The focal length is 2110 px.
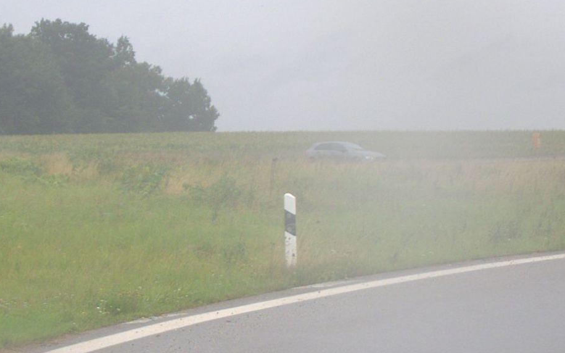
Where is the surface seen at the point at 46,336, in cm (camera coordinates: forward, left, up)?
(1687, 189, -128)

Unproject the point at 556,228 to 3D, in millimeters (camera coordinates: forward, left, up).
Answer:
(35787, -4578, -876)

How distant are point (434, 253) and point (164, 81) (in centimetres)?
1130

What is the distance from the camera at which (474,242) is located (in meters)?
33.4

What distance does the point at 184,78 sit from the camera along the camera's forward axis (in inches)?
696

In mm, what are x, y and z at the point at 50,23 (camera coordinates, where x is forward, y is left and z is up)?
(17459, 1920, 1257)

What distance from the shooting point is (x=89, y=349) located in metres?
16.2

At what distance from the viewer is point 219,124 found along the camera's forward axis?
57.6ft

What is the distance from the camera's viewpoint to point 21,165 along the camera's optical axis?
1747 centimetres

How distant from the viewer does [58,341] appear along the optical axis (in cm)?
1722

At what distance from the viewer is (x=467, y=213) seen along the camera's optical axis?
124 ft

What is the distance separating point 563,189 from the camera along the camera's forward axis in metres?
46.0

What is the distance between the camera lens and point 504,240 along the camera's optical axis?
103ft
